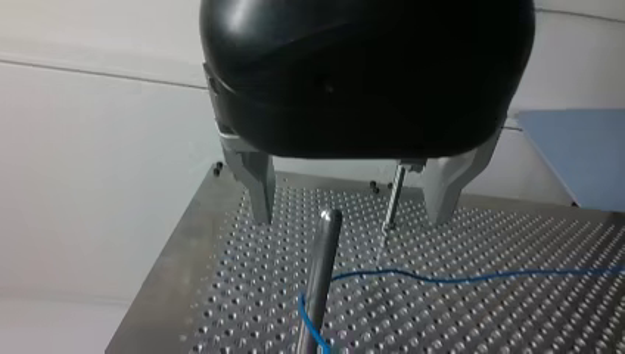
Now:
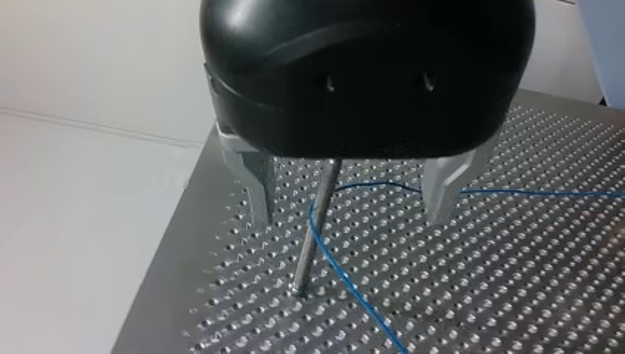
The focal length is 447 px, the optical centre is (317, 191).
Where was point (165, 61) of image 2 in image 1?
[119, 214]
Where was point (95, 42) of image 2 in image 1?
[42, 201]
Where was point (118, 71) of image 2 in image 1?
[66, 230]
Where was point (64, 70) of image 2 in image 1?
[5, 233]
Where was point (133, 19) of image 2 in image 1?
[86, 175]
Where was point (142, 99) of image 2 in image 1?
[91, 258]
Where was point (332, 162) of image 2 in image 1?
[331, 218]
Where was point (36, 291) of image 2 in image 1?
out of view
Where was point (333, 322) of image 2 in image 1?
out of view
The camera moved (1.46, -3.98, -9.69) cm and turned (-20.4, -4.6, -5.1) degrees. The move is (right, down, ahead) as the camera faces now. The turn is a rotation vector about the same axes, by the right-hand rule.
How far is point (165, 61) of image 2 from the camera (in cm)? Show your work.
Match in image 1: (119, 214)
Lens distortion: small
Corrected for the turn = (119, 214) rotated by (20.4, 4.6, 5.1) degrees = (158, 35)
Shift in y = 35 - 61 = -26 px
Pixels from centre = 35 - 191 = -156 px
Depth = (focal length × move down - pixels from centre × move ahead) / shift = (447 × (-3.98) - (-156) × (-9.69)) / (-26) = (-1779.06 - 1511.64) / (-26) = -3290.7 / (-26) = 126.6 cm
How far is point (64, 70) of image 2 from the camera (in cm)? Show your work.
Match in image 1: (5, 233)
Lens distortion: small
Corrected for the turn = (5, 233) rotated by (20.4, 4.6, 5.1) degrees = (49, 46)
Shift in y = 46 - 70 = -24 px
Pixels from centre = 46 - 191 = -145 px
Depth = (focal length × move down - pixels from centre × move ahead) / shift = (447 × (-3.98) - (-145) × (-9.69)) / (-24) = (-1779.06 - 1405.05) / (-24) = -3184.11 / (-24) = 132.7 cm
